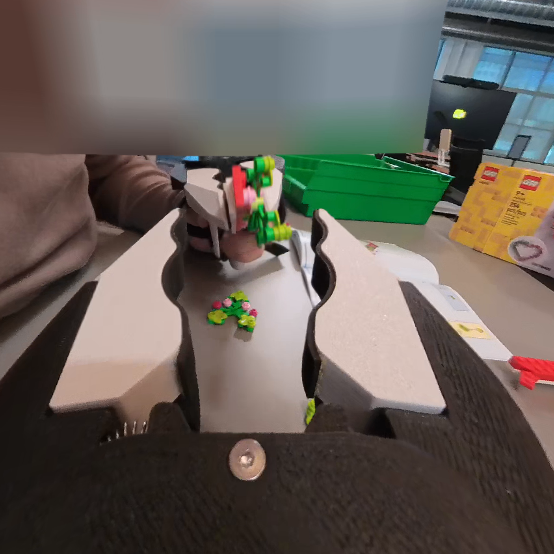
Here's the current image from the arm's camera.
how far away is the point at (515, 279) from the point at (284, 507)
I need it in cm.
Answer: 54.0 centimetres
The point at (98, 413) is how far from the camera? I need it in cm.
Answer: 6.1 centimetres
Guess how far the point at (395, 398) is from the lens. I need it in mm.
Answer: 68 millimetres
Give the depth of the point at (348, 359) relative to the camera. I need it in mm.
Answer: 74 millimetres
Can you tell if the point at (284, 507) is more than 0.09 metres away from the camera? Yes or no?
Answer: no
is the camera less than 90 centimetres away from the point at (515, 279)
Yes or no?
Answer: yes
